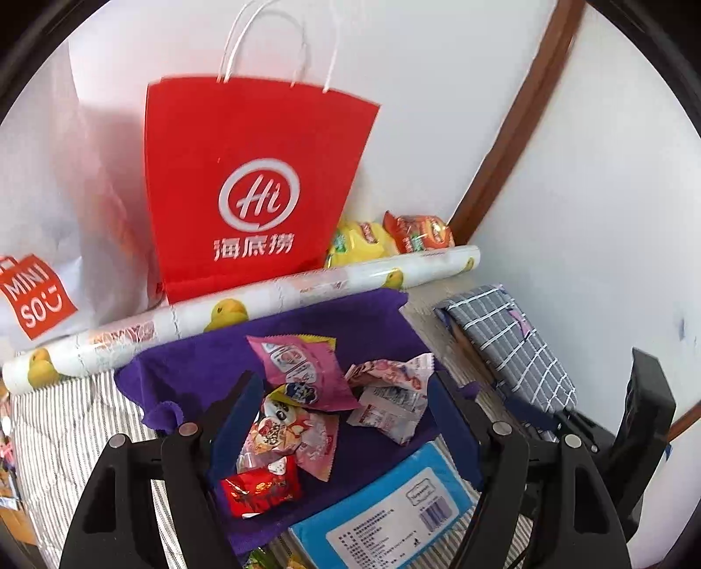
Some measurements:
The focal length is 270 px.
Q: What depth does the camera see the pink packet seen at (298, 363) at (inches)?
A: 8.9 inches
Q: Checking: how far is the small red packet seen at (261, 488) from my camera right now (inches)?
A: 6.8 inches
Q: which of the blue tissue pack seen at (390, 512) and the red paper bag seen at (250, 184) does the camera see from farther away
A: the red paper bag
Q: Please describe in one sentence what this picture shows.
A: A black two-jawed gripper is positioned above a purple cloth holding several wrapped packets, with a red paper bag, a white plastic bag, a duck-patterned roll and a blue package nearby.
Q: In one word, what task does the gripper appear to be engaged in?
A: Picking
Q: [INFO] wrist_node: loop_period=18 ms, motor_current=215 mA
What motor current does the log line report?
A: 215 mA
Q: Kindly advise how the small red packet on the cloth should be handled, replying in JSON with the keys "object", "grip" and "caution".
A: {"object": "small red packet", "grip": "close the jaws gently across the wrapper", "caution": "avoid crushing the contents or catching the cloth beneath"}
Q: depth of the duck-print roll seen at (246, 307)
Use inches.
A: 10.8 inches
